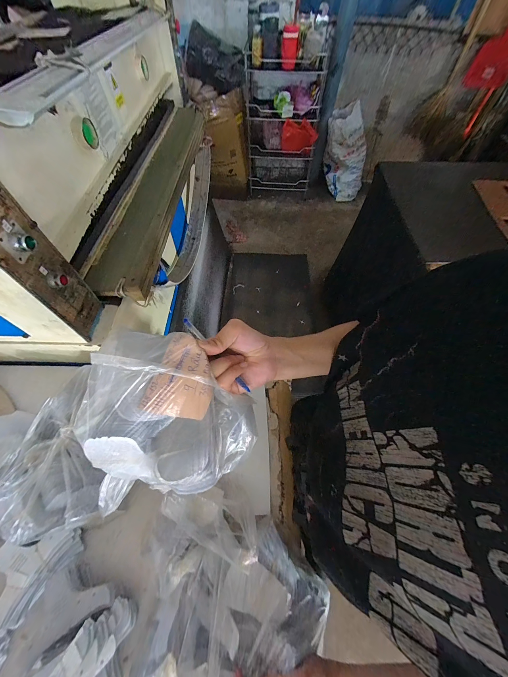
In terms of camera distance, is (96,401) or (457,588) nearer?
(457,588)

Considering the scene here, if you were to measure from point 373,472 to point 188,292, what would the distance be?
1.086 m

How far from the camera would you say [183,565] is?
0.350 metres

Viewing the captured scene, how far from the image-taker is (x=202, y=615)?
390 millimetres

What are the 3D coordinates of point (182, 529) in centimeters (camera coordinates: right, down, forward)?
(-12.4, 33.3, 42.3)

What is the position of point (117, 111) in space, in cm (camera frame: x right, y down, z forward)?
(-42.9, -71.3, 76.0)

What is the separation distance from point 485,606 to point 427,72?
2.755 m

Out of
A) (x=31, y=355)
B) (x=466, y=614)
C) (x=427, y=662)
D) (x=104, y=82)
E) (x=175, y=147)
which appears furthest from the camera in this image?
(x=175, y=147)

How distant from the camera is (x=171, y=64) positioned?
1.177 m

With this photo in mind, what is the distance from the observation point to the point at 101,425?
25.7 cm

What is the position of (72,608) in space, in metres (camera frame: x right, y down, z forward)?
(-0.291, 0.433, 0.389)

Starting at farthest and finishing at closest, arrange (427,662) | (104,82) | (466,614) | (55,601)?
(104,82), (55,601), (427,662), (466,614)

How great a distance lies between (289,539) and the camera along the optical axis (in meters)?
0.473

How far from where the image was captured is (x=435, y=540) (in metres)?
0.202

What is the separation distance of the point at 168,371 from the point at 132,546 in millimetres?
452

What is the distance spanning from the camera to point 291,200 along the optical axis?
8.092 feet

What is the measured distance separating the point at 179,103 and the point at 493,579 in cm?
184.7

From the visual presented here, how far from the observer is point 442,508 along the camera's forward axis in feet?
0.656

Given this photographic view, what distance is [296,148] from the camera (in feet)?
7.333

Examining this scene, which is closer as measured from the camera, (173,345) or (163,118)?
(173,345)

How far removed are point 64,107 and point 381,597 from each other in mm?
1032

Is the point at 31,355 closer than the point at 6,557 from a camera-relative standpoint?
No

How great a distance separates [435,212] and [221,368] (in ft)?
4.394
